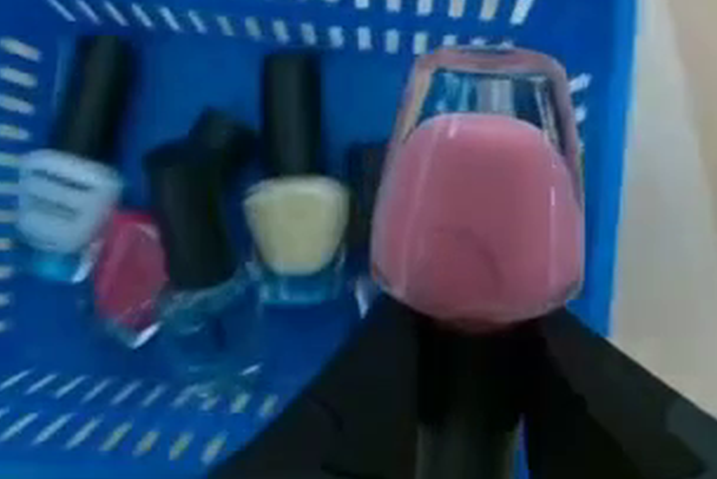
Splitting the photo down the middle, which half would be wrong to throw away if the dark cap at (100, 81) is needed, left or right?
left

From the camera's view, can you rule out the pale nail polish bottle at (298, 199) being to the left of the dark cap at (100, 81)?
yes

